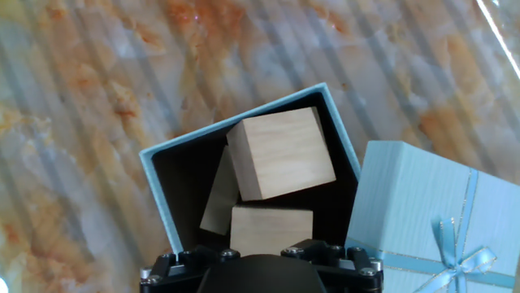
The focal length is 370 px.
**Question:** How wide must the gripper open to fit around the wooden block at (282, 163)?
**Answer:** The wooden block at (282, 163): about 0.078 metres.

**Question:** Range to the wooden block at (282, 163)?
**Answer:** 0.266 metres from the camera.

